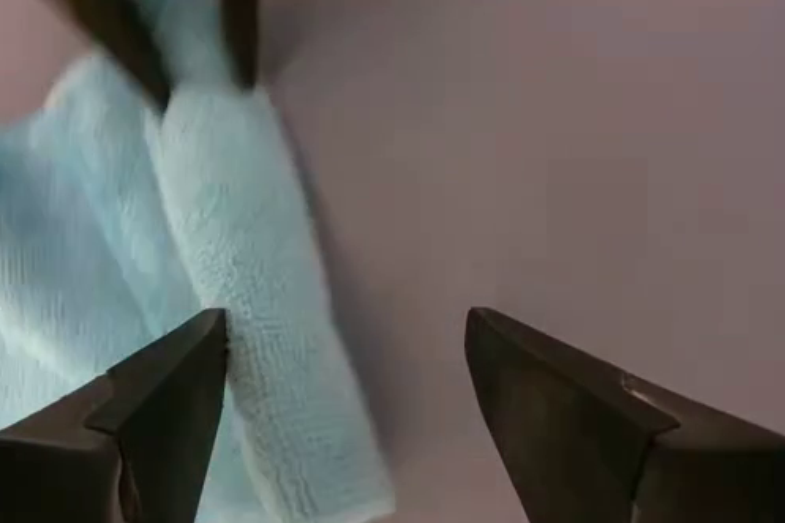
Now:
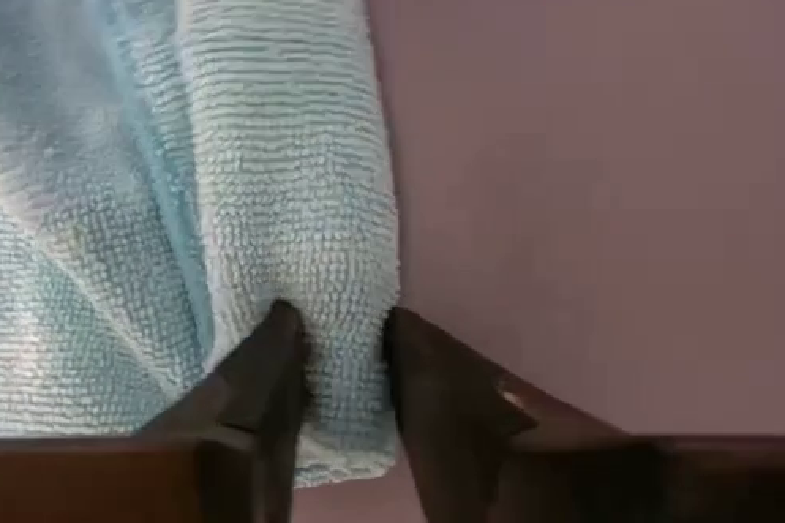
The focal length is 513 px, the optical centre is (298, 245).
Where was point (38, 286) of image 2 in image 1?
hidden
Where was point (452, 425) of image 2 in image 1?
on the gripper
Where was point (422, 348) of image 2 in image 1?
on the gripper
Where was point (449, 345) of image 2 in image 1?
on the gripper
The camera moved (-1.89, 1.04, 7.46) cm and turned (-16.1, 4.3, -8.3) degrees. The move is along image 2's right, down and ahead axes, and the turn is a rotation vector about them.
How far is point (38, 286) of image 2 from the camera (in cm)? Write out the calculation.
In image 1: hidden, so can't triangulate
Estimated depth ≈ 11.1 cm
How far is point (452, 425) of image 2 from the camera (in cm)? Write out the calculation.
In image 1: it moves with the camera, so can't triangulate
Estimated depth ≈ 7.1 cm
